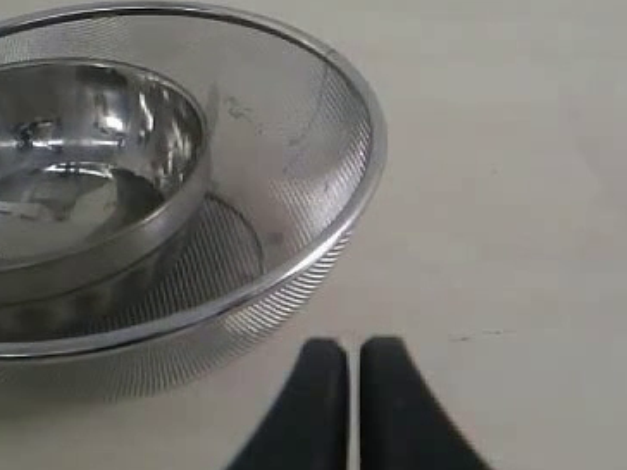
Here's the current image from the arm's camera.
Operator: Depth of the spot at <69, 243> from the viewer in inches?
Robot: From the viewpoint of this photo, the spot at <69, 243> is 12.4 inches away.
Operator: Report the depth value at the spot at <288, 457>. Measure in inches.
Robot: The camera depth at the spot at <288, 457> is 3.4 inches.
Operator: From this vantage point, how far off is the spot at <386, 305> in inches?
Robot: The estimated depth of the spot at <386, 305> from the camera is 12.4 inches.
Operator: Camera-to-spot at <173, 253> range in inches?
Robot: In camera coordinates, the spot at <173, 253> has a depth of 12.1 inches.
